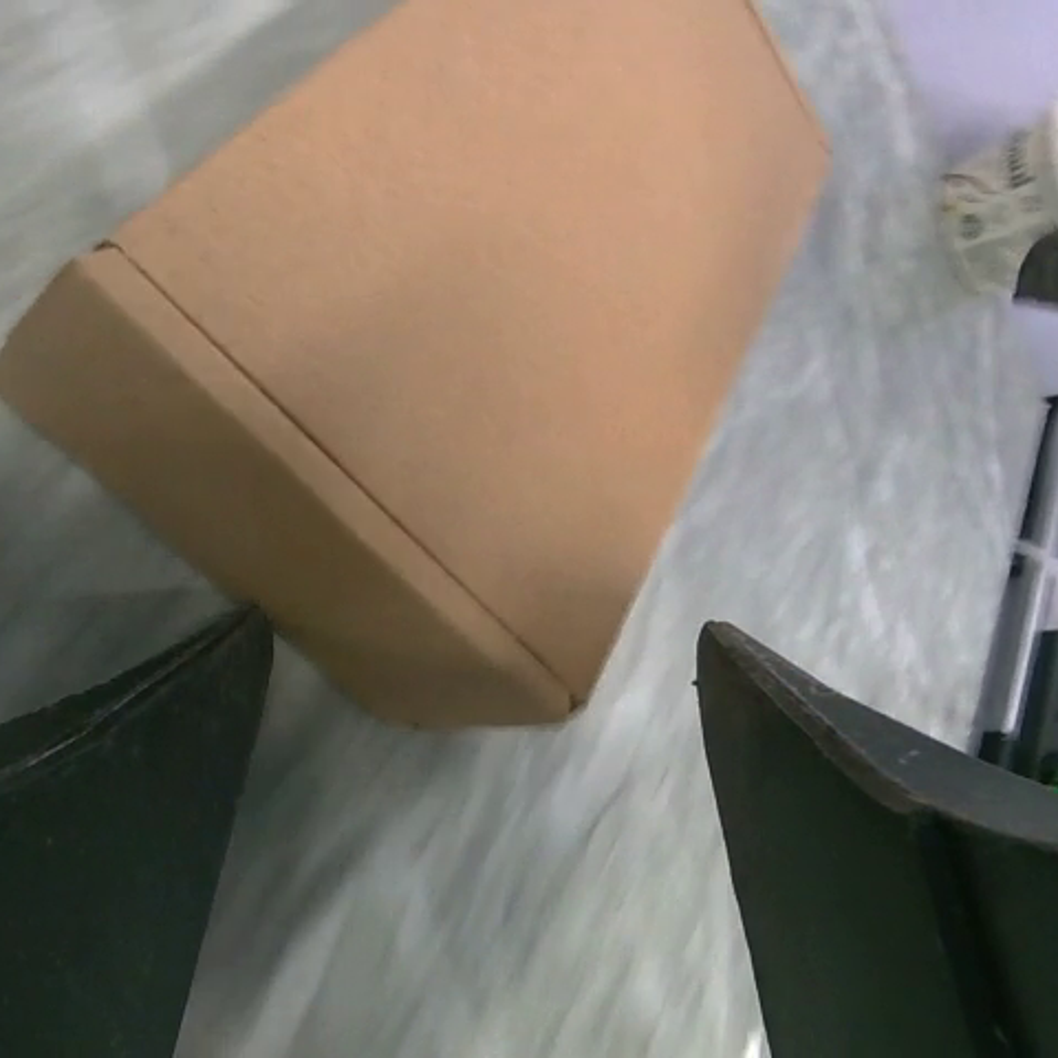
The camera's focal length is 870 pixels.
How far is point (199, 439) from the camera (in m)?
0.115
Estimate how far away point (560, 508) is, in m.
0.136
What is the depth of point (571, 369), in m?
0.143
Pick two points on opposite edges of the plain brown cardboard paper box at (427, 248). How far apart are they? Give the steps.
True size ≈ 9.0 cm
Endpoints: (267, 115), (694, 470)
Apparent size = √((694 − 267)² + (470 − 115)²) = 555 px
